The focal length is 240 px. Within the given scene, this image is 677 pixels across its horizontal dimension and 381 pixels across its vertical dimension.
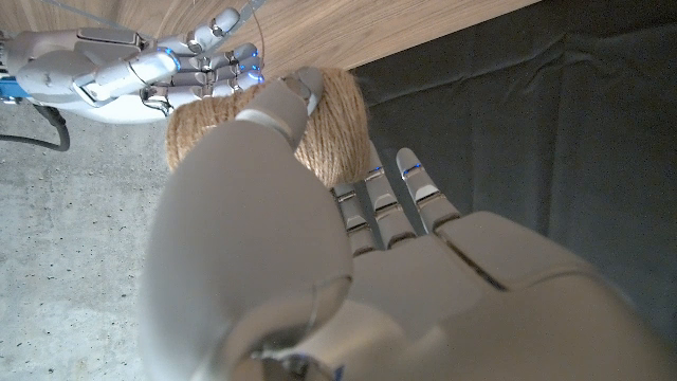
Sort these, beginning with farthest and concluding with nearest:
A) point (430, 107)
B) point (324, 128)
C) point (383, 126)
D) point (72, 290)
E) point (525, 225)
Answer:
1. point (72, 290)
2. point (383, 126)
3. point (430, 107)
4. point (525, 225)
5. point (324, 128)

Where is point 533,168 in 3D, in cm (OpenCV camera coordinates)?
(27.8, -3.5, 32.7)

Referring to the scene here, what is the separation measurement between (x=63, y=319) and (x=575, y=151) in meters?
1.078

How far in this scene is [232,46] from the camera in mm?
501

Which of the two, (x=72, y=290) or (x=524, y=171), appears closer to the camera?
(x=524, y=171)

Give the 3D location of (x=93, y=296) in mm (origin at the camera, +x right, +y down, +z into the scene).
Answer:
(-637, 245, 625)

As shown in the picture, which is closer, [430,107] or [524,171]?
[524,171]

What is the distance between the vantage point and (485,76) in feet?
1.218

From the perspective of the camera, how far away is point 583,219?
293mm

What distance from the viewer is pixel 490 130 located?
0.365 m

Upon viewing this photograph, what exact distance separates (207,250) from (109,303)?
2.917 feet

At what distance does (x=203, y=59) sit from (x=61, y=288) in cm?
72.2

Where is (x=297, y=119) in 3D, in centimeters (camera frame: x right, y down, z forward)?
(-1.3, -2.6, 8.6)

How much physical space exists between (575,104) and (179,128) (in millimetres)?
433

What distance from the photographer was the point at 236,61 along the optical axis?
9.51 inches

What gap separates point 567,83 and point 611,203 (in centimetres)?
14.8

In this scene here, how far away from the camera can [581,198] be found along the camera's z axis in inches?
11.59

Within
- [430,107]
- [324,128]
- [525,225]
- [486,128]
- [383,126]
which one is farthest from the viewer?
[383,126]

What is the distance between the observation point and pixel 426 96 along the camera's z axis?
439 mm

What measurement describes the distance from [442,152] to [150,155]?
779 mm

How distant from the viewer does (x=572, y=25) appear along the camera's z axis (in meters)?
0.305

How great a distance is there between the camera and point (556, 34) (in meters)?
0.315
